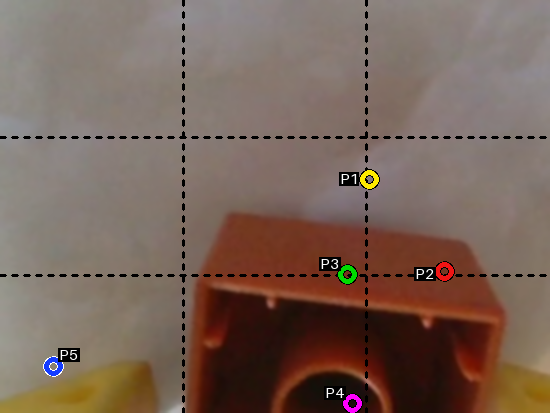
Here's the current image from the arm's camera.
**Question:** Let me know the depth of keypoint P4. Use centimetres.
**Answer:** 7.6 cm

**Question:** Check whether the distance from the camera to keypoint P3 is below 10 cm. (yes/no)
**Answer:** yes

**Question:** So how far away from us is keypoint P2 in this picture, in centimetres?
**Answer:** 7.3 cm

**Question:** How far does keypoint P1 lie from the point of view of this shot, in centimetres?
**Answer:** 8.5 cm

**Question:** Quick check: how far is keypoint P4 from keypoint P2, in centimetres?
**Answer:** 1.9 cm

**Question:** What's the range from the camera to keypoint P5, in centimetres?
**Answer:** 9.9 cm

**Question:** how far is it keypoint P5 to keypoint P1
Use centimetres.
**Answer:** 5.4 cm

